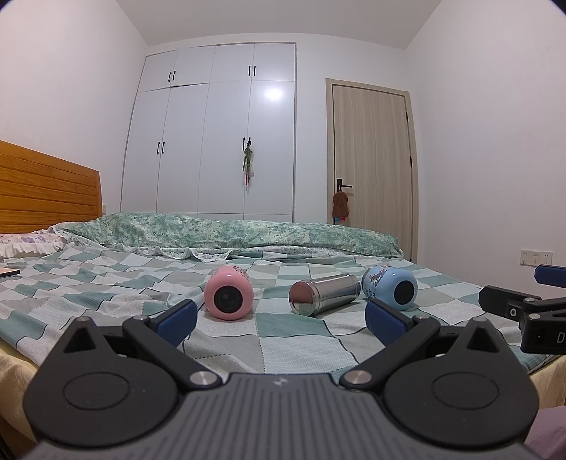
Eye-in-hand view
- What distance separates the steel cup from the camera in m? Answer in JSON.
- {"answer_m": 0.44}
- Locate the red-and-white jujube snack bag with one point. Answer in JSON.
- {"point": null}
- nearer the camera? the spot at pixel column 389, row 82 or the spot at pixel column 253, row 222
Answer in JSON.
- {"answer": "spot at pixel column 253, row 222"}
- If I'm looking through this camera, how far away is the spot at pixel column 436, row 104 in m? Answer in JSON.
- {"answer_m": 1.90}
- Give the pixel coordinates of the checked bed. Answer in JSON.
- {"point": [106, 283]}
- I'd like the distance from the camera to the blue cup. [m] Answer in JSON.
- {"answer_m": 0.44}
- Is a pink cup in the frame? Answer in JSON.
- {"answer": true}
